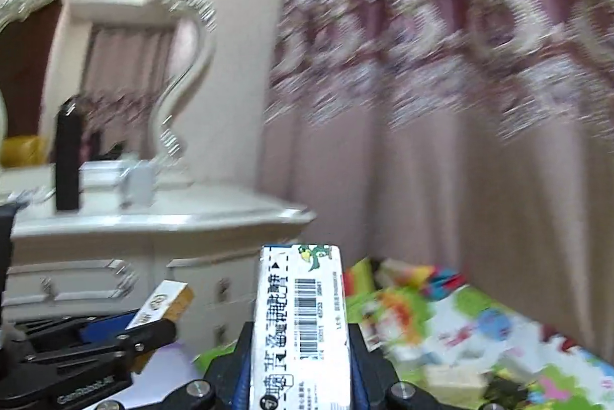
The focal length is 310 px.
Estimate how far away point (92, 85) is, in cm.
251.7
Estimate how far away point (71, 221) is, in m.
0.433
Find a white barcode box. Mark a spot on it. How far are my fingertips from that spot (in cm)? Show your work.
Where the fingertips would meet: pixel (304, 336), depth ≈ 12.9 cm
White barcode box: pixel (301, 355), depth ≈ 9.6 cm
Forward = object depth - fingertip depth = 9.6 - 12.9 = -3.3 cm
Right of the fingertips ≈ -0.1 cm
Down from the fingertips ≈ -0.3 cm
Straight-line distance = sqrt(forward^2 + right^2 + down^2) = sqrt((-3.3)^2 + (-0.1)^2 + (-0.3)^2) = 3.3 cm
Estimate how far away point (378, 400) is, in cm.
7.4
